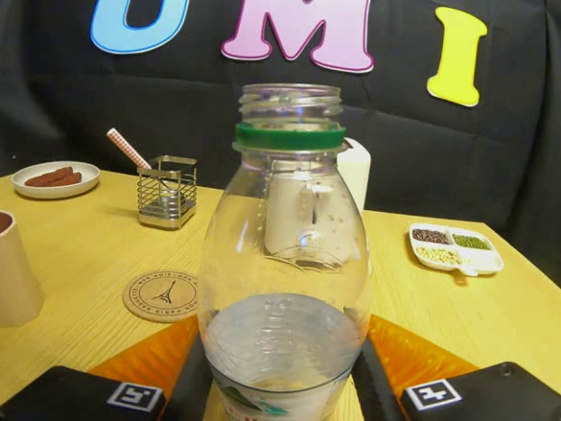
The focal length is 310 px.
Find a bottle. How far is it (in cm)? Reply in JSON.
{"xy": [285, 247], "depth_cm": 8.5}
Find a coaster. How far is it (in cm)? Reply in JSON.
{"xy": [161, 292], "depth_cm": 27.7}
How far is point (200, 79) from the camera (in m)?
0.653
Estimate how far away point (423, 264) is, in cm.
40.1
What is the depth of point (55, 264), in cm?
29.5
